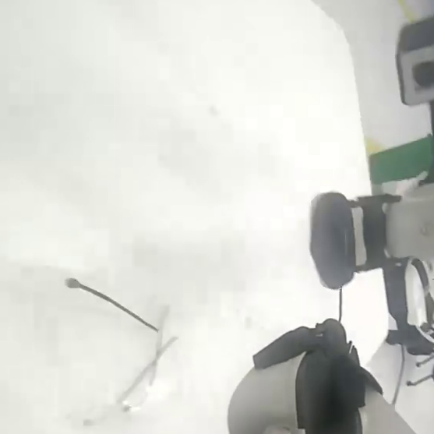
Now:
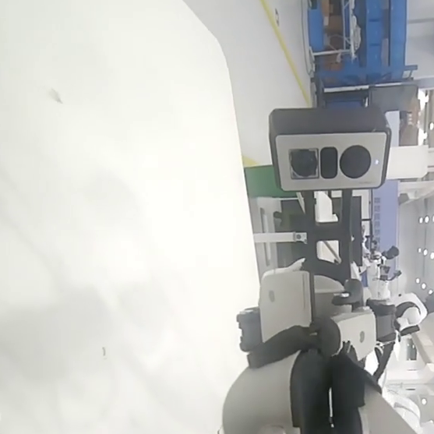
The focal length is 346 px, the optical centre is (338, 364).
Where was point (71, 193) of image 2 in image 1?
[224, 189]
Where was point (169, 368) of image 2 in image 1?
hidden
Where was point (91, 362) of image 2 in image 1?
[239, 328]
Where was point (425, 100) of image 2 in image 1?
out of view
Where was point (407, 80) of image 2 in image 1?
out of view
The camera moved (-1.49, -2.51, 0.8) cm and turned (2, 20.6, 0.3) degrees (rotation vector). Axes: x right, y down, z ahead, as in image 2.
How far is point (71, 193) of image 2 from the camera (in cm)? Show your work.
Same point in image 1: (224, 189)
Lens distortion: small
With the camera's turn undone = (224, 189) rotated by (-2, -20.6, -0.3) degrees = (63, 169)
Disparity in y = 169 - 193 = -24 px
Pixels from centre = 169 - 364 = -195 px
Depth = (focal length × move down - pixels from centre × move ahead) / disparity = (346 × (-2.51) - (-195) × 0.8) / (-24) = (-868.46 - (-156)) / (-24) = -712.46 / (-24) = 29.7 cm
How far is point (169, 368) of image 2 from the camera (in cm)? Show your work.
Same point in image 1: hidden, so can't triangulate
Depth ≈ 43.4 cm
